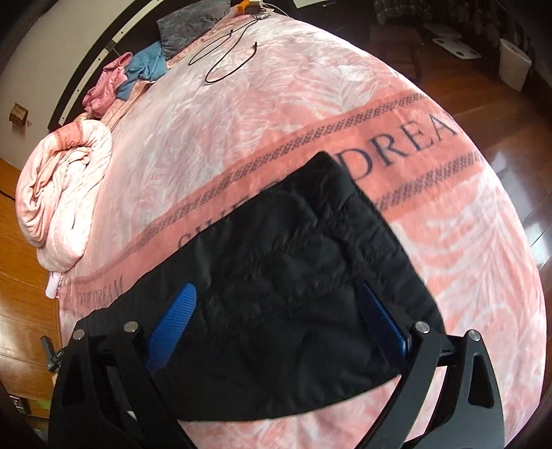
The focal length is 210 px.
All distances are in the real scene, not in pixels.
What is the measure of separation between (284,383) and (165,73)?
1.22m

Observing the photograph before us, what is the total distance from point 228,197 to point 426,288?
9.12 inches

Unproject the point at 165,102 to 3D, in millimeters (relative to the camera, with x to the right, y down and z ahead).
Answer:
(-349, -386, 510)

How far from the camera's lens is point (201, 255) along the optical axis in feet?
0.74

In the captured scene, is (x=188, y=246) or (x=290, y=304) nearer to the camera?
(x=290, y=304)

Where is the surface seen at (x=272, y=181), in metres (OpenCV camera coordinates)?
(-0.006, -0.050, 0.232)

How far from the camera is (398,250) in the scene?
0.15m

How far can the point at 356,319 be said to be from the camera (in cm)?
14.4

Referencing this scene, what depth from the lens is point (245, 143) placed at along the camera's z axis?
27.3 cm

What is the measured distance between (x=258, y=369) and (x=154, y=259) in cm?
22.4

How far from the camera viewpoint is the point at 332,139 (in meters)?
0.22

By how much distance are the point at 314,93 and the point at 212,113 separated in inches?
7.62

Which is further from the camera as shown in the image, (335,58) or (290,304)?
(335,58)

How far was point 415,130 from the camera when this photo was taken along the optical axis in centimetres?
18.5

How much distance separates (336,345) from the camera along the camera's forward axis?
142 mm

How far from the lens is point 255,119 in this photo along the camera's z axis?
28.4cm

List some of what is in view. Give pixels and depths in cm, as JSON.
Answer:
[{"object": "black pants", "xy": [286, 276], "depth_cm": 17.8}, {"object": "pink blanket", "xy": [241, 137], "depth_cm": 28.0}]

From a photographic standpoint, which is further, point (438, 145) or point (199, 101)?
point (199, 101)
